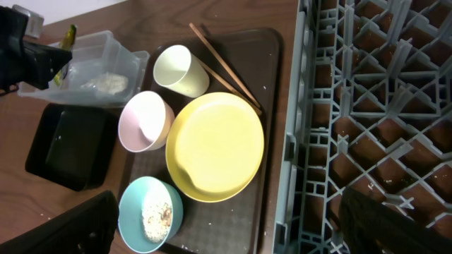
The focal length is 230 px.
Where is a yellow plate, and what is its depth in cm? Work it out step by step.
Position in the image: (215, 136)
Edges: (177, 185), (252, 109)
Span in pixels = √((252 - 177)² + (185 - 109)²) = 107 px
Real span ≈ 18.3 cm
Distance = focal length × real span / span in pixels = 230 × 18.3 / 107 = 39.3 cm
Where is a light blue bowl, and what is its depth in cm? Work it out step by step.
Position in the image: (146, 184)
Edges: (123, 238), (173, 188)
Span in pixels = √((173 - 123)² + (238 - 188)²) = 71 px
Real span ≈ 11.7 cm
Distance = focal length × real span / span in pixels = 230 × 11.7 / 71 = 37.9 cm
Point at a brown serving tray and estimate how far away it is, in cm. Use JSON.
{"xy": [219, 230], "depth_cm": 35.9}
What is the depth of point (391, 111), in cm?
28.4
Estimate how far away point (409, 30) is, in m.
0.303
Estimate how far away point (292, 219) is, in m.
0.266
